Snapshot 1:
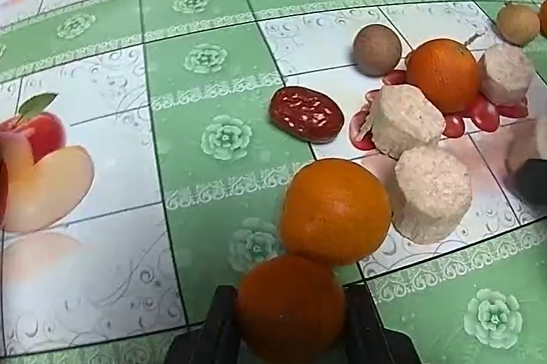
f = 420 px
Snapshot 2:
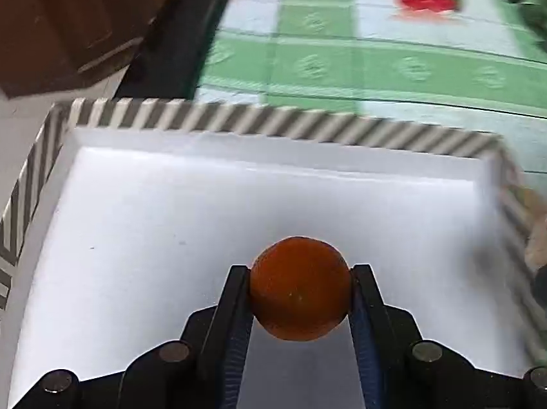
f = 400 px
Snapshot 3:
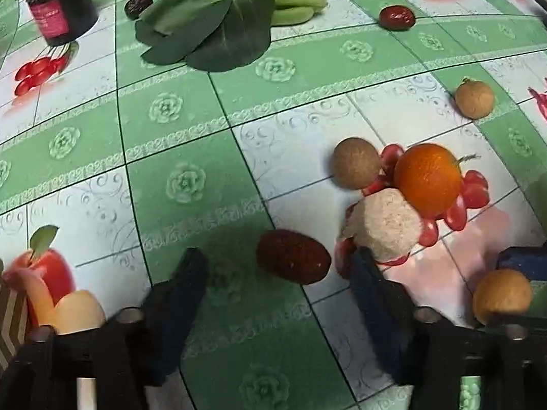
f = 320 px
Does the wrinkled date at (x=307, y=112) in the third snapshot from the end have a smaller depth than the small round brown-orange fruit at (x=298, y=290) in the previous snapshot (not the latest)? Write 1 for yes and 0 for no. 0
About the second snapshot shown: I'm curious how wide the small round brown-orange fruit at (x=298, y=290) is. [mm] ~28 millimetres
